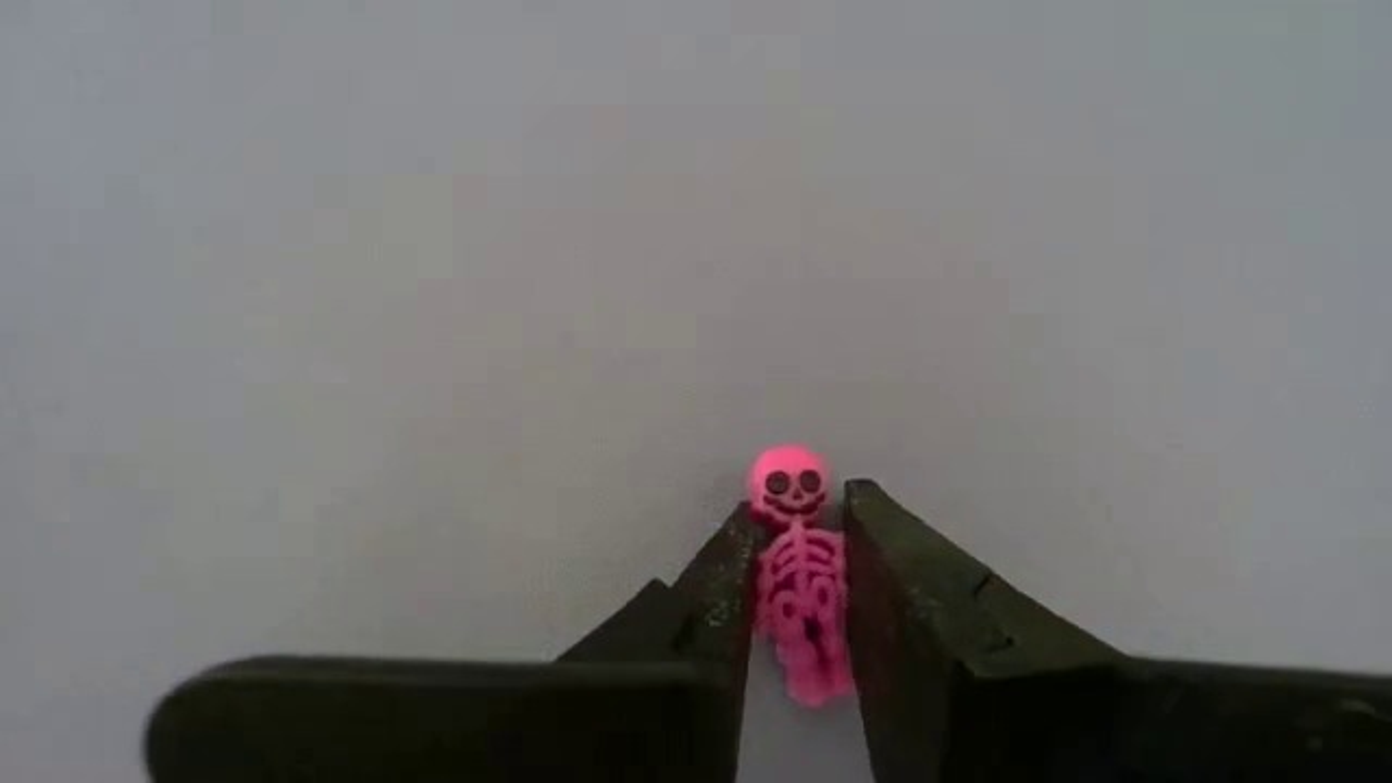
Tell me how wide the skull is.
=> The skull: about 11 mm.
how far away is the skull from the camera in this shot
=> It's roughly 102 mm from the lens.
